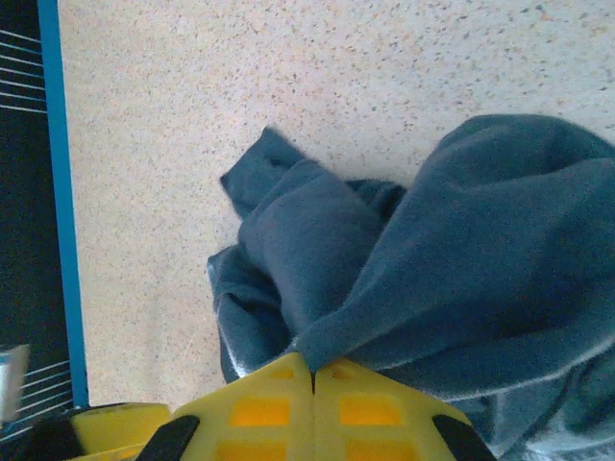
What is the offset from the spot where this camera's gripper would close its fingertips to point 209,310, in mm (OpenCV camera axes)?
(-106, 46, 305)

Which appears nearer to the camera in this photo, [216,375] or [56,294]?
[216,375]

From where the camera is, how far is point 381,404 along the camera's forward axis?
7.0 centimetres

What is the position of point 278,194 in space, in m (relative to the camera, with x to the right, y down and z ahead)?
(-0.024, -0.031, 0.292)

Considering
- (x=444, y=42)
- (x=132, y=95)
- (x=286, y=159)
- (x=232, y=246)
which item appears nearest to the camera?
(x=444, y=42)

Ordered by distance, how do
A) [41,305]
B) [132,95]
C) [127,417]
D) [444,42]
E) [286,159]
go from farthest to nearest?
[41,305] > [132,95] > [286,159] > [127,417] > [444,42]

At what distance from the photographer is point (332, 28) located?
0.928 ft

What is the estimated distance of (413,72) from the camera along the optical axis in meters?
0.25

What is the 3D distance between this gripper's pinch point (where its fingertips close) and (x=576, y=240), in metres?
0.12

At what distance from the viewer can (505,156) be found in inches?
7.24

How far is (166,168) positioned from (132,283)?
16.9cm

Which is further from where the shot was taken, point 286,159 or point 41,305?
point 41,305

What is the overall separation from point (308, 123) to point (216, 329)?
0.23 m

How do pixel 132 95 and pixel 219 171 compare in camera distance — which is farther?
pixel 132 95

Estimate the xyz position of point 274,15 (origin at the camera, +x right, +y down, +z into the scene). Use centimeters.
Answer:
(-2.9, -18.3, 31.3)

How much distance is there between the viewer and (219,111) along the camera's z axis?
1.188 ft

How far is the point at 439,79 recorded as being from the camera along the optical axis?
0.24 metres

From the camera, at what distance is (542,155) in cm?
19.0

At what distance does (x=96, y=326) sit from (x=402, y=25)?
56.6cm

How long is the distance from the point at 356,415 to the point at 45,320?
732 mm

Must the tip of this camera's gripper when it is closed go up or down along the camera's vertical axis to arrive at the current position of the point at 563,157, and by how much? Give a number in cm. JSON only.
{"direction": "up", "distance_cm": 7.4}

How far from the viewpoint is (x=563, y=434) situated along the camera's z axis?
0.620 feet

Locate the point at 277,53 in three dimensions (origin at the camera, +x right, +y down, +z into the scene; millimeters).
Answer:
(-27, -152, 315)

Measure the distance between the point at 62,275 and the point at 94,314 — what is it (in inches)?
5.20

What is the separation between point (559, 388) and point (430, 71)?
0.20 meters

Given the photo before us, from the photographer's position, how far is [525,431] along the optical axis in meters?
0.20

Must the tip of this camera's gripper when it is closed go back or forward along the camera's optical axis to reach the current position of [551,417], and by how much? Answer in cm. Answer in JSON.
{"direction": "forward", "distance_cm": 9.6}
